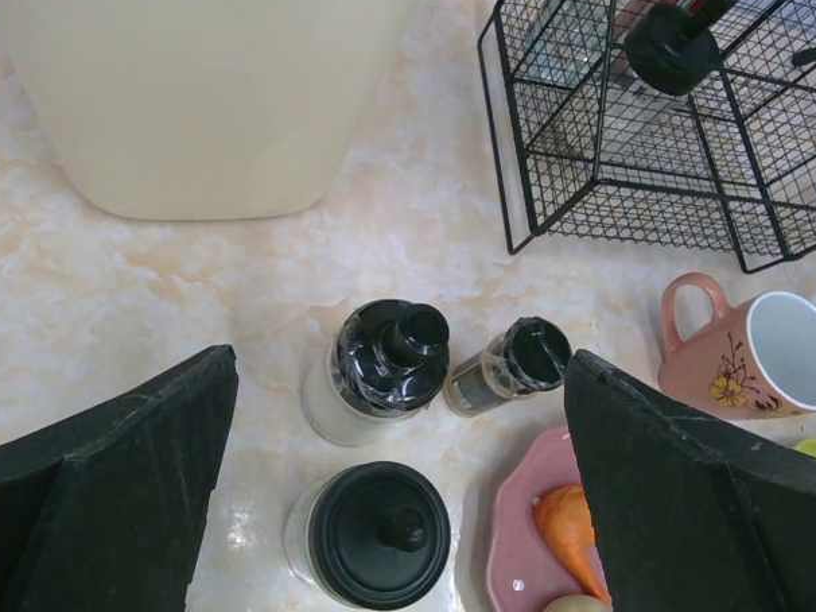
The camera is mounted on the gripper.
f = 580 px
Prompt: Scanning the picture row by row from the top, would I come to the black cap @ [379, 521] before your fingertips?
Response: No.

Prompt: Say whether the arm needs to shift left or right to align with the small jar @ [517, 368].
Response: Right.

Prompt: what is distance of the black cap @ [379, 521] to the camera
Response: Approximately 0.253 meters.

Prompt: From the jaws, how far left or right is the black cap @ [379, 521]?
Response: Left: 0.007 meters.

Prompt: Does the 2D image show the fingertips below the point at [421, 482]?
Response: No.

